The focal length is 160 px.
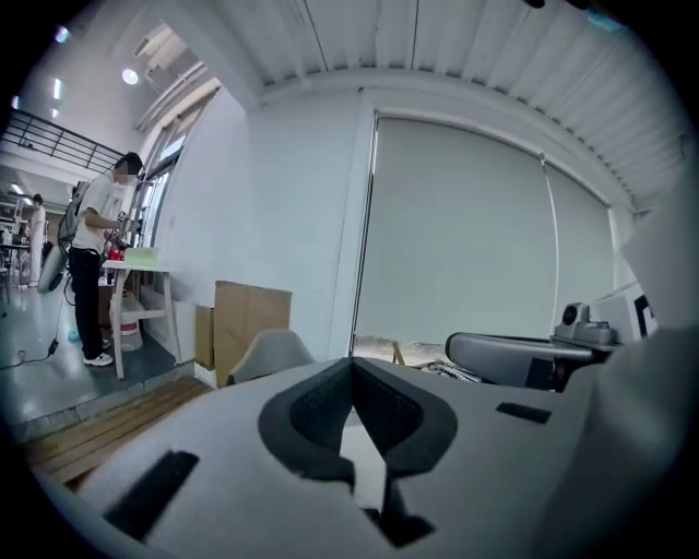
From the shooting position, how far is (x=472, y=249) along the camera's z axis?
3.304 ft

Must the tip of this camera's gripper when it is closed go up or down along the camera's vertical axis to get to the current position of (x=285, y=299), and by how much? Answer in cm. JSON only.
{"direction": "down", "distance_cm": 7.2}

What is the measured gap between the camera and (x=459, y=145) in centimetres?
101.3

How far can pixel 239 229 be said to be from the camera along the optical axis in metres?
1.026

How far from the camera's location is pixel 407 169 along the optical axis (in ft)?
3.532

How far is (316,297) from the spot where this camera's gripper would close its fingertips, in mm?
851

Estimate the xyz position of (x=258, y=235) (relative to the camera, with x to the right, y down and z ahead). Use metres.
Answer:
(-0.619, -0.294, 1.000)

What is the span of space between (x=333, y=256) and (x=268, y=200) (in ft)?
2.061

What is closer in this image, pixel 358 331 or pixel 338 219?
pixel 338 219

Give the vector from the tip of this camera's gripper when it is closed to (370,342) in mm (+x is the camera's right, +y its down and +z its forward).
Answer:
(133, 396, 1009)

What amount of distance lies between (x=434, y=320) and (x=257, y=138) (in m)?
2.030

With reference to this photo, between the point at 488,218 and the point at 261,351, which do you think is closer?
the point at 261,351

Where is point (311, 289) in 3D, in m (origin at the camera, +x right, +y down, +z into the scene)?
(-0.226, 0.063, 0.938)

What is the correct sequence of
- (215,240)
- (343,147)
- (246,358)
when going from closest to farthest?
(246,358)
(343,147)
(215,240)

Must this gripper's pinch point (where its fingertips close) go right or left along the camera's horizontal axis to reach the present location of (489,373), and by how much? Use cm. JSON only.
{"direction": "right", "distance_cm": 8.7}

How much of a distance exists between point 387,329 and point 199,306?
147.0cm

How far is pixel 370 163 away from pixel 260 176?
0.840 metres

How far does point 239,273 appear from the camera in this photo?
39.88 inches

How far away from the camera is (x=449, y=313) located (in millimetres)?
1026

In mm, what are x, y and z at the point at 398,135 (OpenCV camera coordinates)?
(393, -1194, 1088)

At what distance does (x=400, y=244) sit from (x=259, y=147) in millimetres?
1367

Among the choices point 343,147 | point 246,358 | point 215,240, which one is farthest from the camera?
point 215,240

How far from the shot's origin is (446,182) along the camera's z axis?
1036 mm

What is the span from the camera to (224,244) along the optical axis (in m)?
1.044

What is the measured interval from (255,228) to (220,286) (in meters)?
0.483

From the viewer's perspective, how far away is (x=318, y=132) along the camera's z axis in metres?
0.962

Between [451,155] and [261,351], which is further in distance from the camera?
[451,155]
